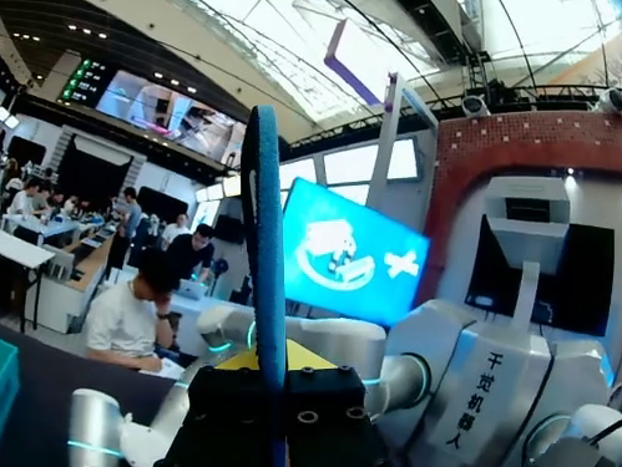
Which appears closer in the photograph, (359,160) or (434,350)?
(434,350)

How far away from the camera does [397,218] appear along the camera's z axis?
9.209ft

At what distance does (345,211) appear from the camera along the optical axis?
5.028ft

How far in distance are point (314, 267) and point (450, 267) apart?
140.3cm

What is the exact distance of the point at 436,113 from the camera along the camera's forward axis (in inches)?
130.06

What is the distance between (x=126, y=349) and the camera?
100.9 centimetres

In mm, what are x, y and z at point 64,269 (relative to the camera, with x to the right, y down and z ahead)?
(-2177, 313, 1561)

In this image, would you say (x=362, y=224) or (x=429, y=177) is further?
(x=429, y=177)

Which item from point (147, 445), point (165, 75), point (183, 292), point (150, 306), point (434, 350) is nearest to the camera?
point (147, 445)

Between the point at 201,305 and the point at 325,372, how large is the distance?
7.518ft

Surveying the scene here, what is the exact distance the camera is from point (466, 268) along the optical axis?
1998 mm

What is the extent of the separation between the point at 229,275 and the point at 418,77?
4.774m

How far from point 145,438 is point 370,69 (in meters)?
2.486

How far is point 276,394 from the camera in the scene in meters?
0.076

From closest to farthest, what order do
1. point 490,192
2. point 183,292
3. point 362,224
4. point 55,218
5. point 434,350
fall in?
point 490,192, point 434,350, point 362,224, point 183,292, point 55,218

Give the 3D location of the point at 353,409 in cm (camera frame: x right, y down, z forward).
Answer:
(1.5, 5.4, 6.8)

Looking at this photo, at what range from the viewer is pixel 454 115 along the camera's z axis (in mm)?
3044

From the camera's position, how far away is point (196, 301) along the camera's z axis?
6.915 feet

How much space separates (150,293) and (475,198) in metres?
2.615

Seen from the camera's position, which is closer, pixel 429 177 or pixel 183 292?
pixel 183 292

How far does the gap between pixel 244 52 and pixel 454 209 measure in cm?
513.7

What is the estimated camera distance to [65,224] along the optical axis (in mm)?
2460

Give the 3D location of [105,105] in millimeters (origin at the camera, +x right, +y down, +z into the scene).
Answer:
(-4817, -3209, 4346)
